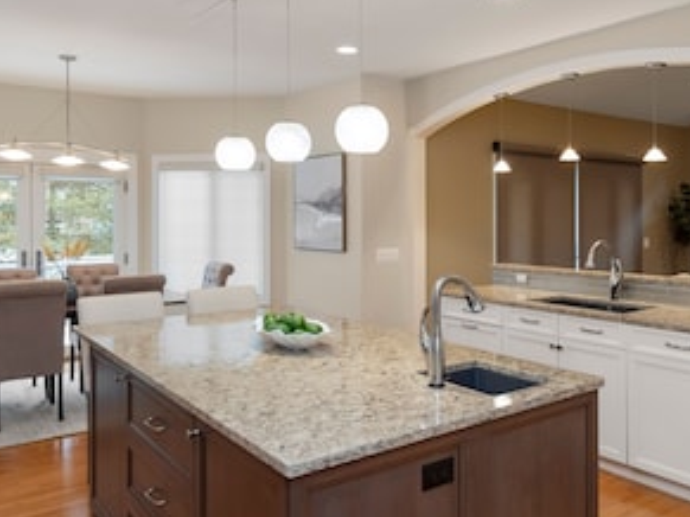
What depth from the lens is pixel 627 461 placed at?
351 cm

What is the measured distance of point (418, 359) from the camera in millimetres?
2624

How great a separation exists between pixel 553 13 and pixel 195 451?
307 centimetres

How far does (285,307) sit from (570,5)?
14.6 ft

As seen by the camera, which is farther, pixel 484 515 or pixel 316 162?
pixel 316 162

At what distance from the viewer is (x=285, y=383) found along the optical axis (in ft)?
7.58

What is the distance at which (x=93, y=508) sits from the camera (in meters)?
3.35

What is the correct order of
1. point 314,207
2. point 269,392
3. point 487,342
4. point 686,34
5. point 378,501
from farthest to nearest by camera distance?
point 314,207 → point 487,342 → point 686,34 → point 269,392 → point 378,501

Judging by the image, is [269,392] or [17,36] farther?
[17,36]

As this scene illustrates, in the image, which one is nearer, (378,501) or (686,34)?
(378,501)

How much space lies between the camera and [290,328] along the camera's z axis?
292cm

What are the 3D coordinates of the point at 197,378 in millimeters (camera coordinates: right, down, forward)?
(-480, 400, 2366)

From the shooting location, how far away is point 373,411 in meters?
1.95

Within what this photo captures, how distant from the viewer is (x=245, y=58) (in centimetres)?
526

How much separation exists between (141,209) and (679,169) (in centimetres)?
523

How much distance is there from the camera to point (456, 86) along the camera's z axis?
17.1 feet

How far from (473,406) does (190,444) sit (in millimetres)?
873

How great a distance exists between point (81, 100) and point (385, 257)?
3.53 meters

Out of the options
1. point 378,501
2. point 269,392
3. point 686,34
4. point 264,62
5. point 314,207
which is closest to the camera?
point 378,501

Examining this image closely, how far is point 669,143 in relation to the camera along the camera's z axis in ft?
15.6

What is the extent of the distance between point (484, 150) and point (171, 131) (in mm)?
3342

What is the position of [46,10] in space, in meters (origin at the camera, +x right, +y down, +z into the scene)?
(-1.74, -1.48, 4.17)

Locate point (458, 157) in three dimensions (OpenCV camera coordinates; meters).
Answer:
(1.04, -0.90, 5.89)
